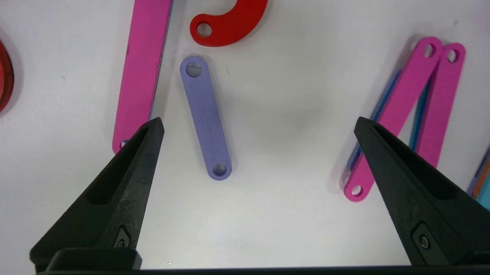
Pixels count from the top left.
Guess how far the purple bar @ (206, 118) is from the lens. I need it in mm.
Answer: Somewhere near 168 mm.
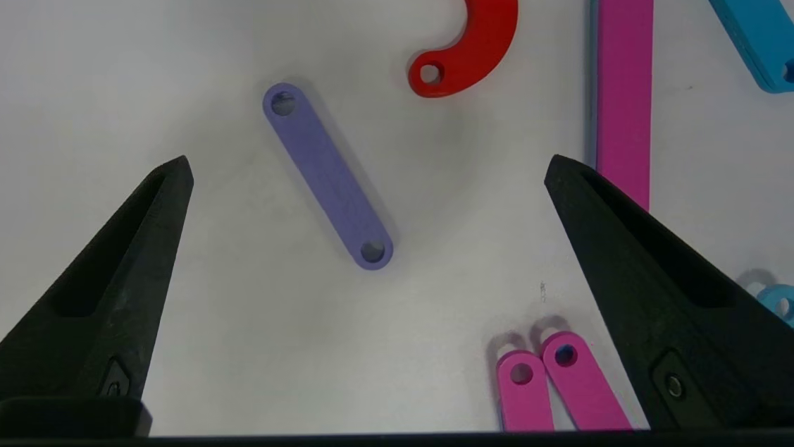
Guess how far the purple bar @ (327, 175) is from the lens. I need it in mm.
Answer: Somewhere near 188 mm.
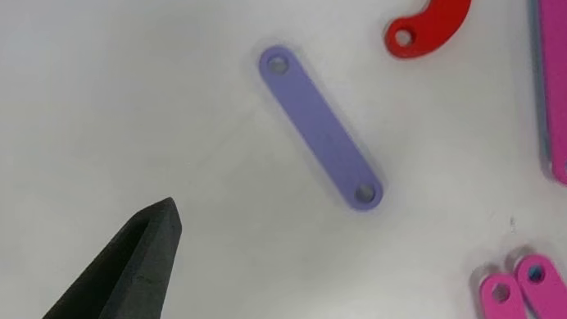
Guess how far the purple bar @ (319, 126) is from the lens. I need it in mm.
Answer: Somewhere near 245 mm.
